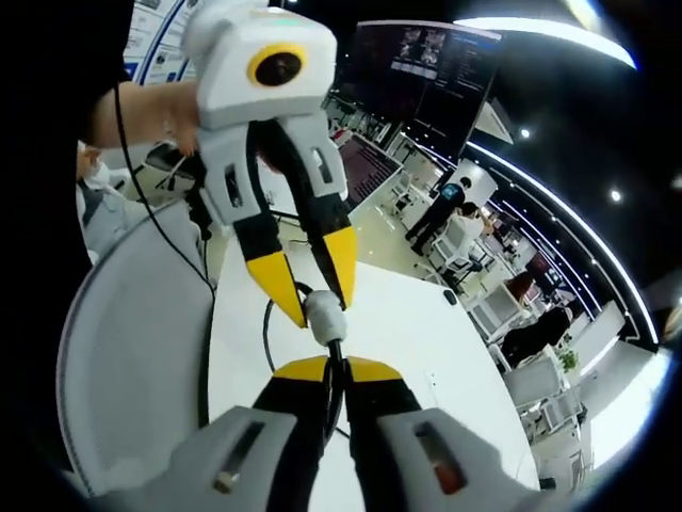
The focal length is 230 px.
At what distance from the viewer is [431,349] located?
67.0 cm

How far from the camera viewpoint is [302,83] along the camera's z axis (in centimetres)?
9.1

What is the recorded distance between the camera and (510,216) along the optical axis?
8.952 ft

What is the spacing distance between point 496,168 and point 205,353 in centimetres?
639.9

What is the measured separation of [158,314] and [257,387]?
0.713 feet

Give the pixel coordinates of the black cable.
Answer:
[336, 350]

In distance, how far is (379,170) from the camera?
624mm

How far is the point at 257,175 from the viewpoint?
119 mm

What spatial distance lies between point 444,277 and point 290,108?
351.4cm

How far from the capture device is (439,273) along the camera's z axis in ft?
10.348

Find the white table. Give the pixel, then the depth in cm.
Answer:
(405, 321), 71.8 cm

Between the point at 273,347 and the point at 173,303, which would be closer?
the point at 173,303

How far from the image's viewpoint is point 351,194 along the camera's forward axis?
66.5 centimetres

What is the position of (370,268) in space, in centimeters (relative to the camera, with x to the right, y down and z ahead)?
(11.6, 4.2, 86.0)

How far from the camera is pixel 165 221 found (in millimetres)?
228

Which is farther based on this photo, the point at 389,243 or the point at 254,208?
the point at 389,243

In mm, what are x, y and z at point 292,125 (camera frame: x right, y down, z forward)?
(-30, -83, 121)

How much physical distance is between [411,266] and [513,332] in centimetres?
172.3

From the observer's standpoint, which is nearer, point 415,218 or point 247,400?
point 247,400
